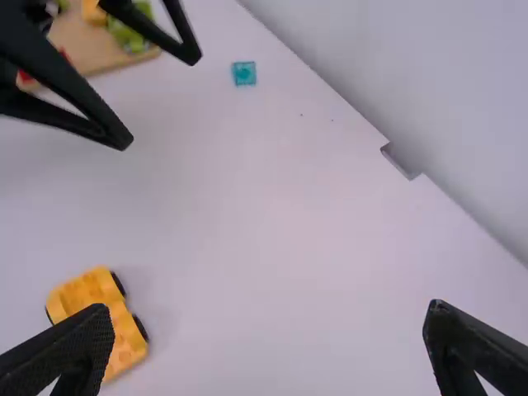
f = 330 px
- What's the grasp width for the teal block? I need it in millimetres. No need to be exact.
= 38
